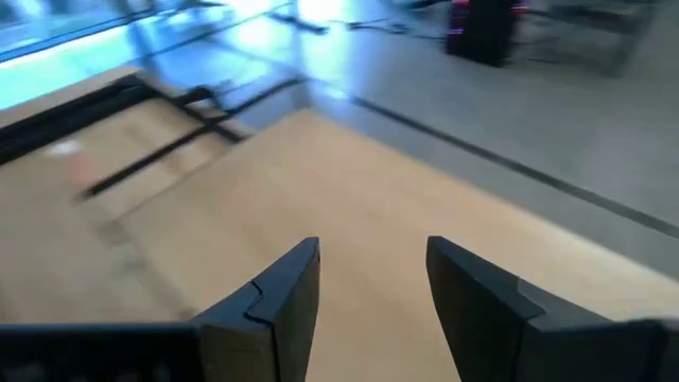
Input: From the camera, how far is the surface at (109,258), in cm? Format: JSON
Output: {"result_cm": 40.3}
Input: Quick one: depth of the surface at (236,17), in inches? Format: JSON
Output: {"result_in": 131.0}
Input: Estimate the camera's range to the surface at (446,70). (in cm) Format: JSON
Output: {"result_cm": 248.1}
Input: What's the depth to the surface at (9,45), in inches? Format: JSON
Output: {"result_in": 102.5}
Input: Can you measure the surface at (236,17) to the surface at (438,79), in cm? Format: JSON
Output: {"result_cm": 215.8}
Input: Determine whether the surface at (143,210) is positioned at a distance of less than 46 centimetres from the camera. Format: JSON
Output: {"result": true}
